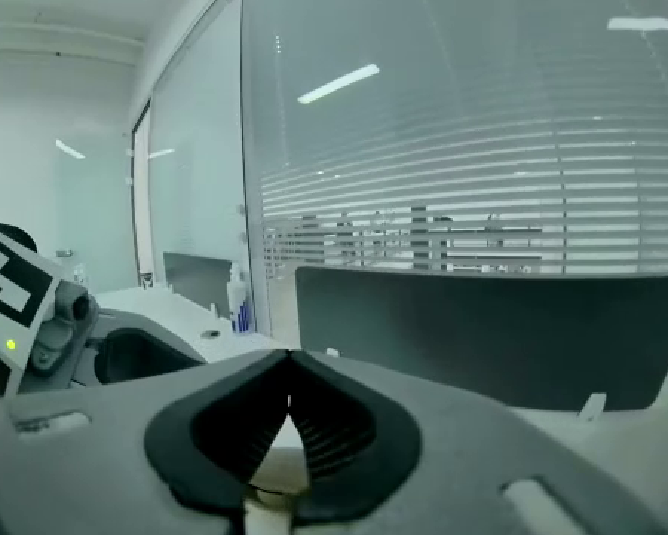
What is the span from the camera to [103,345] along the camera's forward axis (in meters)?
0.117

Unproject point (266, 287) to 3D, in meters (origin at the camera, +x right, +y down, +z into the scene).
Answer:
(-0.205, 0.065, 0.665)

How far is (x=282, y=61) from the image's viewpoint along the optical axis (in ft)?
1.500

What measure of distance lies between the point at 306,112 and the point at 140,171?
5.899 ft

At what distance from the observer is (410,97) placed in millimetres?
350

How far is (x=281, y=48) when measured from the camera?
44.7cm

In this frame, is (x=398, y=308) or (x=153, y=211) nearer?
(x=398, y=308)

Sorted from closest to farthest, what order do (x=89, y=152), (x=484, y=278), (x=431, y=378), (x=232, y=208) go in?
1. (x=484, y=278)
2. (x=431, y=378)
3. (x=232, y=208)
4. (x=89, y=152)

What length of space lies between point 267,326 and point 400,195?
54.7cm

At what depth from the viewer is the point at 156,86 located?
932 millimetres

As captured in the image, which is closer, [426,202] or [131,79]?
[426,202]

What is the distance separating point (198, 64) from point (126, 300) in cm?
132.4

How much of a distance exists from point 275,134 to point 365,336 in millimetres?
557

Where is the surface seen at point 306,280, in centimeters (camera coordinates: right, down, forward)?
(-6.5, 3.1, 53.6)

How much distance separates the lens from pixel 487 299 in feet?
1.139

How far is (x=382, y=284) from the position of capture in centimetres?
44.0

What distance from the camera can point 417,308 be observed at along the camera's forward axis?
41.3cm
